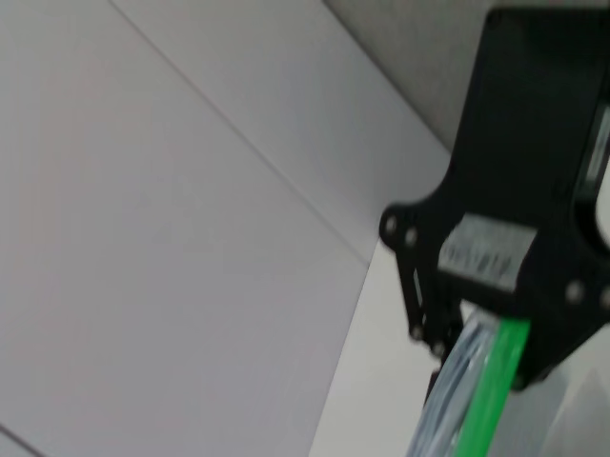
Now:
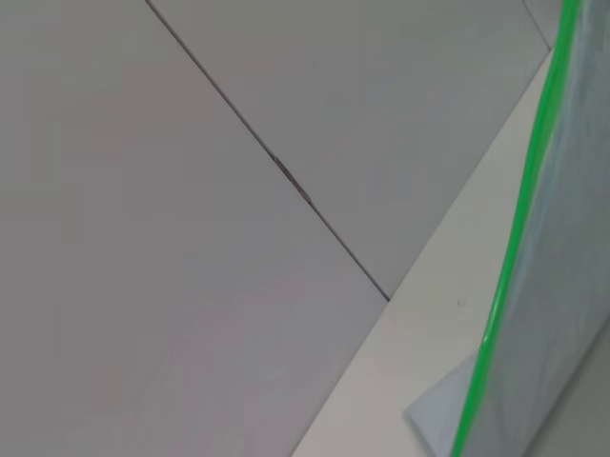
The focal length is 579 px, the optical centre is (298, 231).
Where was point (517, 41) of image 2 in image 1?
[323, 261]
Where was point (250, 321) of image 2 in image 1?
out of view
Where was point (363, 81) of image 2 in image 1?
[173, 351]
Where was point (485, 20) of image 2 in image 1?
[288, 252]
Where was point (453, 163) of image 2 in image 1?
[286, 400]
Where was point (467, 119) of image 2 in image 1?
[291, 350]
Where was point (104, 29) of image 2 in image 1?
out of view
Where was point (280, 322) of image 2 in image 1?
out of view
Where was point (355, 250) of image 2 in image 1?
out of view
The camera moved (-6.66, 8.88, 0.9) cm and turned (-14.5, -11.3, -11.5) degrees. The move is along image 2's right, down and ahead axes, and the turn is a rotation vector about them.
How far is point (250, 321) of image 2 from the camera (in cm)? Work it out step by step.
Same point in image 1: out of view, so can't triangulate
Estimated depth ≈ 42.3 cm
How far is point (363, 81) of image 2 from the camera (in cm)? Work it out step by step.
Same point in image 1: (173, 351)
Lens distortion: small
Without the rotation = (173, 351) rotated by (14.5, 11.3, 11.5) degrees = (284, 187)
Disparity in y = 187 − 81 = 106 px
Pixels from centre = 187 − 231 = -44 px
Depth = (focal length × move down − pixels from centre × move ahead) ÷ disparity = (579 × 8.88 − (-44) × 0.9) ÷ 106 = (5141.52 − (-39.6)) ÷ 106 = 5181.12 ÷ 106 = 48.9 cm
